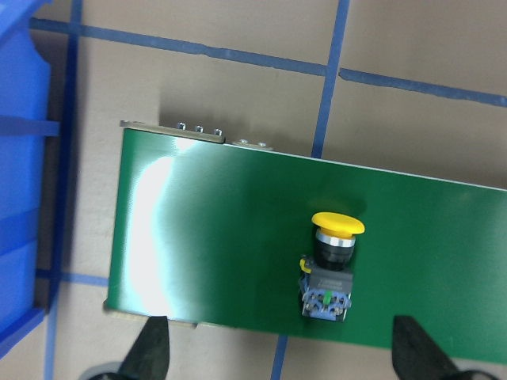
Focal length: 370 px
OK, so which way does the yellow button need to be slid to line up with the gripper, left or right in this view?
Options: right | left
left
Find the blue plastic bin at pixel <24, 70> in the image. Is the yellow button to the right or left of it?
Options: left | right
right
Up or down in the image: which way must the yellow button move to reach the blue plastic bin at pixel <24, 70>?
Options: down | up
up
